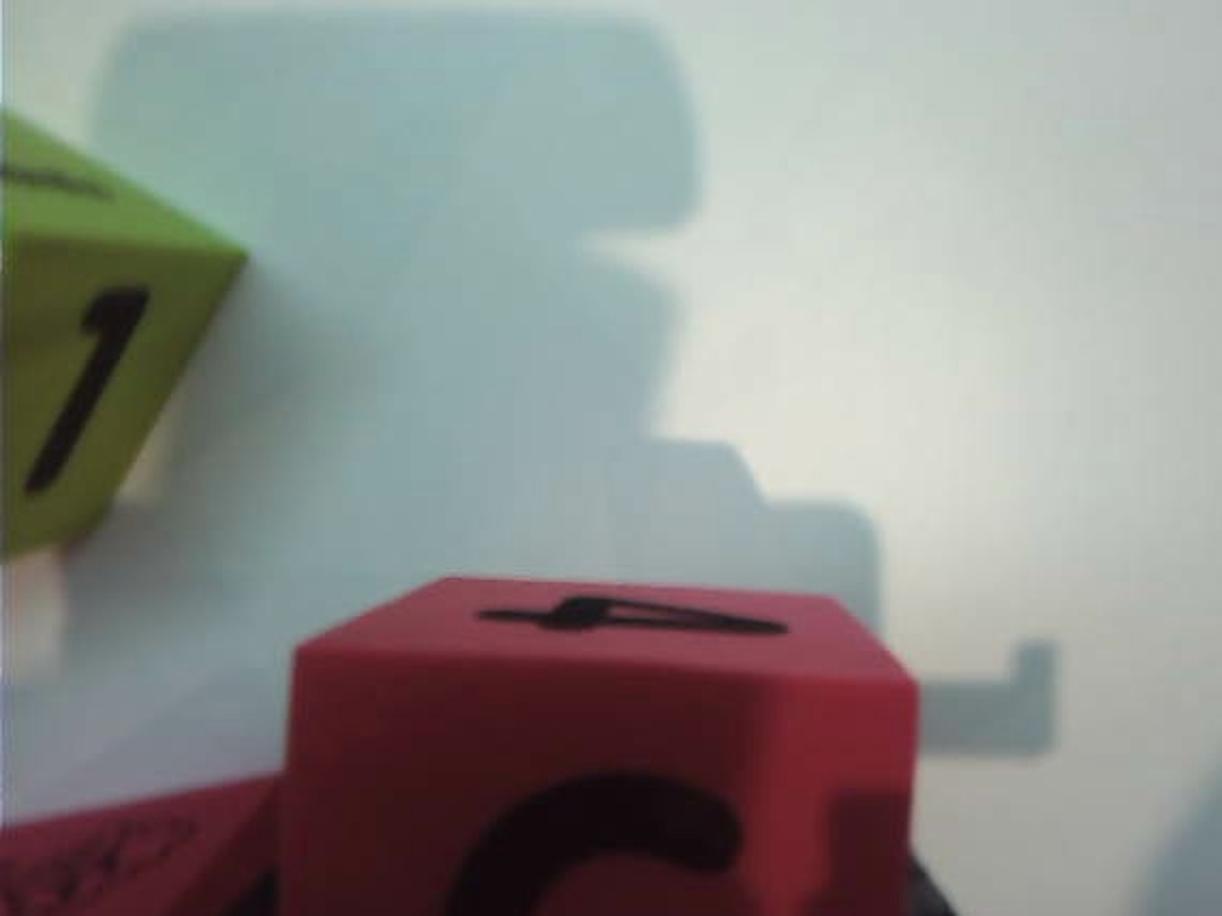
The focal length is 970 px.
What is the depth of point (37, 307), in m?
0.101
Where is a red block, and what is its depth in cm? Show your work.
Position in the image: (544, 771)
Opposite edges: (287, 769), (912, 769)
Apparent size = 912 - 287 = 625 px
Physical size ≈ 5.1 cm
Depth = focal length × physical size / apparent size = 970 × 5.1 / 625 = 7.9 cm
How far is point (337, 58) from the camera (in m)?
0.138
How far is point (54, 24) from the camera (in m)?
0.137
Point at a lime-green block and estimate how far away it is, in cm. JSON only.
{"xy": [116, 283], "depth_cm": 11.3}
